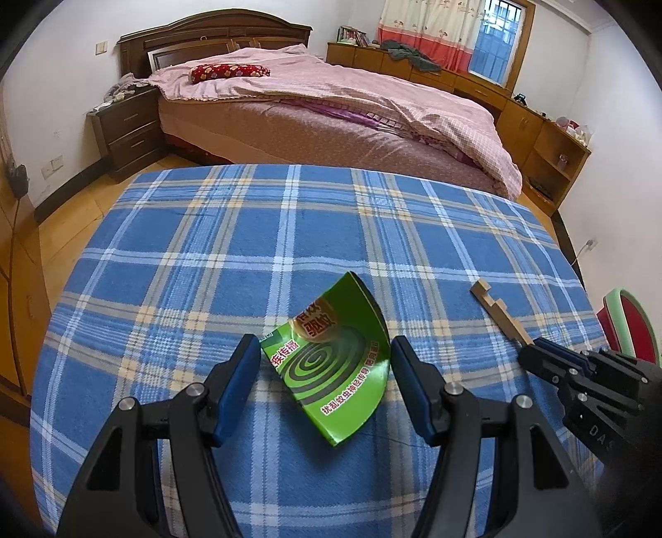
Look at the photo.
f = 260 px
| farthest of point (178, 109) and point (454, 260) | point (178, 109) |
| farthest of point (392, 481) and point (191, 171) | point (191, 171) |
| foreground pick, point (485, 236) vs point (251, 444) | point (251, 444) |
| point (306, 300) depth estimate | 0.151 m |
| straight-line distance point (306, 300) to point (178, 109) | 1.449 m |
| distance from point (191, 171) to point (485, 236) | 0.321 m |
